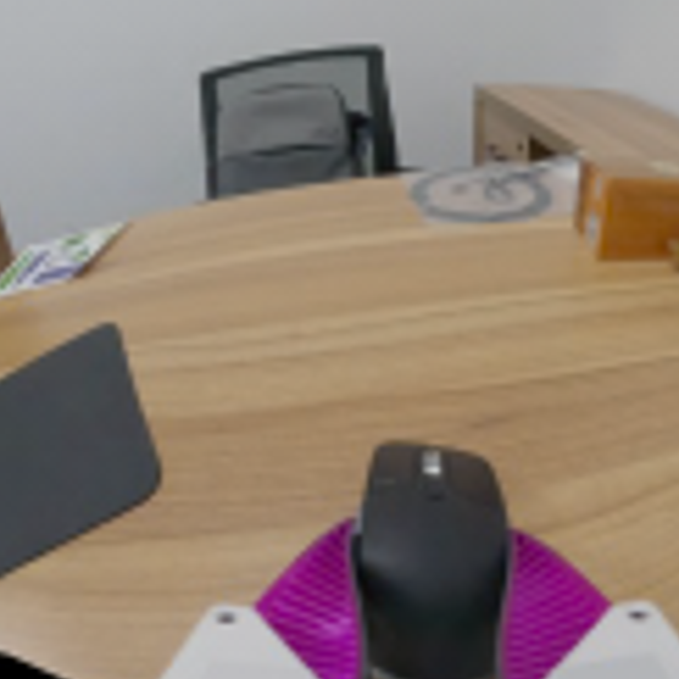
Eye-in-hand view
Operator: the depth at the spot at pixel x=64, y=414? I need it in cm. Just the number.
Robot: 30.8
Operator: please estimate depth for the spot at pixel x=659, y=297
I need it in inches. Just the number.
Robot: 12.7
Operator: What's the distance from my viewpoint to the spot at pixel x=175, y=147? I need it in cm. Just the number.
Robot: 159.4
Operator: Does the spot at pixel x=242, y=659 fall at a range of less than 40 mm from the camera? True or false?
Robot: false
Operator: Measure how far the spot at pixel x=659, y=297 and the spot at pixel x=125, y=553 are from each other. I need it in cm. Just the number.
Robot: 40.6
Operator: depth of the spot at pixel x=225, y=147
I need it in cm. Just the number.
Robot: 90.9
